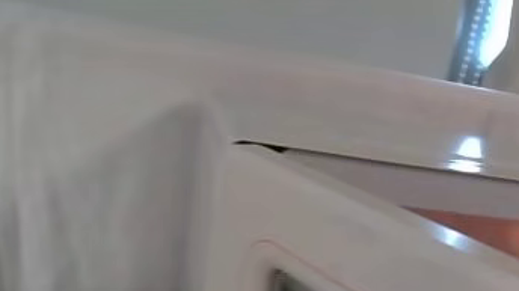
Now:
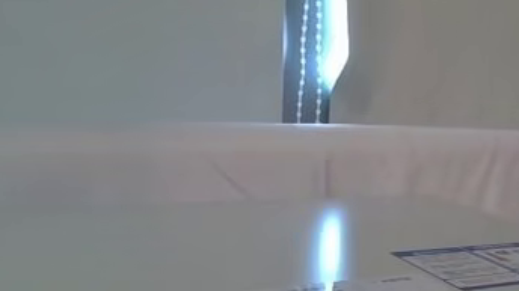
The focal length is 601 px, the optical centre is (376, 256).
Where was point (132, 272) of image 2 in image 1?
[412, 142]
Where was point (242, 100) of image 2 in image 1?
[421, 65]
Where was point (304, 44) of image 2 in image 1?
[474, 30]
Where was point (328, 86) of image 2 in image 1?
[485, 64]
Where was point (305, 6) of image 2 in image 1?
[481, 2]
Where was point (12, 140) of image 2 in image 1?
[311, 69]
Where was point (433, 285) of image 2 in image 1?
out of view
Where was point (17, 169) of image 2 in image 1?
[311, 87]
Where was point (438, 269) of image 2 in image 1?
out of view
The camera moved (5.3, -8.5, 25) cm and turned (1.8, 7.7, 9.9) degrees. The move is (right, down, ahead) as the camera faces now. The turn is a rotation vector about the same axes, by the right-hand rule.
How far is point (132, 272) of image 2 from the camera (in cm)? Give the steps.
In image 1: (412, 142)
Lens distortion: small
Without the rotation = (412, 142) rotated by (-1.8, -7.7, -9.9) degrees = (313, 164)
Shift in x = 313 - 132 = 181 px
Pixels from centre = 313 - 376 = -63 px
Depth = (focal length * move right - pixels from centre * move ahead) / shift = (601 * 5.3 - (-63) * 25) / 181 = (3185.3 - (-1575)) / 181 = 4760.3 / 181 = 26.3 cm
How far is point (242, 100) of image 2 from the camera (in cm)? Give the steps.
In image 1: (421, 65)
Lens distortion: small
Without the rotation = (421, 65) rotated by (-1.8, -7.7, -9.9) degrees = (309, 87)
Shift in x = 309 - 242 = 67 px
Pixels from centre = 309 - 376 = -67 px
Depth = (focal length * move right - pixels from centre * move ahead) / shift = (601 * 5.3 - (-67) * 25) / 67 = (3185.3 - (-1675)) / 67 = 4860.3 / 67 = 72.5 cm
